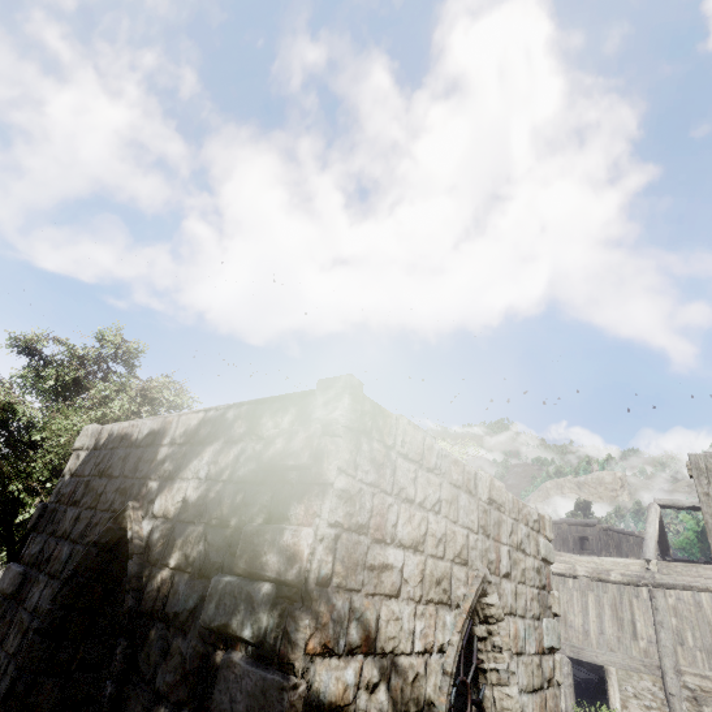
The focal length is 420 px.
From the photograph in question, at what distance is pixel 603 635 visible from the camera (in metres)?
14.7

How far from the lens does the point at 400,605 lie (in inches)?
153

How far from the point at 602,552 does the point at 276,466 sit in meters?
32.4

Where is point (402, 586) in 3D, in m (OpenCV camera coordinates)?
(0.44, 2.15, 3.97)

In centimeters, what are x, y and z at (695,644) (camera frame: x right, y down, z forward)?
(1058, 906, 1328)

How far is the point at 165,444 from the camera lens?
17.7ft

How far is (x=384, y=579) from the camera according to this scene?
377 centimetres

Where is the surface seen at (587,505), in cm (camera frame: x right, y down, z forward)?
(4442, 2911, 8071)

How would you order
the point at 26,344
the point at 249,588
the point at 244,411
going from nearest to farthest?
the point at 249,588 < the point at 244,411 < the point at 26,344

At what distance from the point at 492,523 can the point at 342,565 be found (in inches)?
124

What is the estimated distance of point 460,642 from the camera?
454 centimetres

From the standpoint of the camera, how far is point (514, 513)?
650cm

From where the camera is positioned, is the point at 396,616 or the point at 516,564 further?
the point at 516,564

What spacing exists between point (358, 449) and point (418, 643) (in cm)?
192

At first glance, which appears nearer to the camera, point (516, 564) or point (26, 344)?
point (516, 564)

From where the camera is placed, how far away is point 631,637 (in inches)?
562

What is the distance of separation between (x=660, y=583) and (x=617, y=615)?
5.96ft

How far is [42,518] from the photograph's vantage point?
664cm

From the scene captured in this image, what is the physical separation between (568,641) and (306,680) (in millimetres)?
16662

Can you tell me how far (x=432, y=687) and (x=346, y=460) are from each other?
2.39 meters

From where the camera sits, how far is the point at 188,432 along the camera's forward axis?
519 centimetres

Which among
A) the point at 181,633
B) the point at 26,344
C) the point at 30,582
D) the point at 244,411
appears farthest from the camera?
the point at 26,344

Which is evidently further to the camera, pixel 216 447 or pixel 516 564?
pixel 516 564
